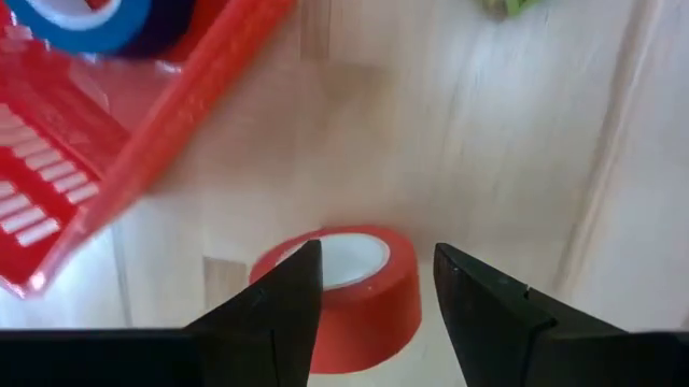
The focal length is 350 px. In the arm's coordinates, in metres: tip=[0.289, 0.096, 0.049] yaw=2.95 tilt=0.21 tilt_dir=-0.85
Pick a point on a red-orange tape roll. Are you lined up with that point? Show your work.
Red-orange tape roll: pixel (371, 296)
Spot straight below the gripper: (388, 220)
Error right in the picture ≈ -0.002 m
Error up in the picture ≈ -0.011 m
Picture right, in the arm's axes = (cos(yaw), sin(yaw)) = (cos(2.95), sin(2.95)) = (-0.982, 0.190)
Picture up, in the arm's axes = (-sin(yaw), cos(yaw)) = (-0.190, -0.982)
Move = error right × picture right + error up × picture up = -0.002 × (-0.982, 0.190) + (-0.011) × (-0.190, -0.982) = (0.004, 0.010) m
New position = tip + move = (0.289, 0.096) + (0.004, 0.010) = (0.293, 0.106) m
Distance to move = √(0.004² + 0.010²) = 0.011 m
Lined up (within 0.02 m)? 0.011 < 0.02, so yes
